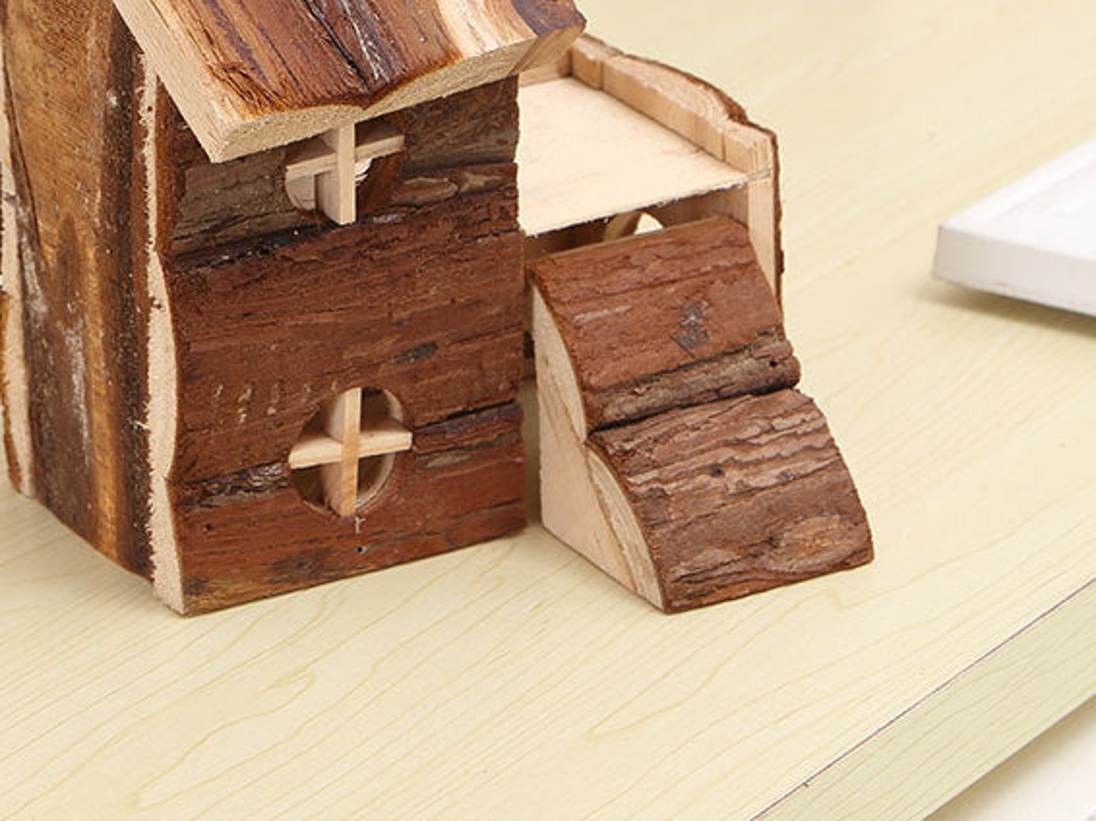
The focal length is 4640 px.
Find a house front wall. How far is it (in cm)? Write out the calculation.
Location: (339, 337)
Endpoints: (250, 597), (428, 105)
Apparent size = √((428 − 250)² + (597 − 105)²) = 523 px
Physical size ≈ 10.1 cm
Depth = focal length × physical size / apparent size = 4640 × 10.1 / 523 = 89.6 cm
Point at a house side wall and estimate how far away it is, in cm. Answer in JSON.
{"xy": [72, 237], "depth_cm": 90.4}
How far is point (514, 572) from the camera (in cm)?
92.6
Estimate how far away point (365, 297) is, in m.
0.90
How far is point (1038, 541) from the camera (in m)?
0.93
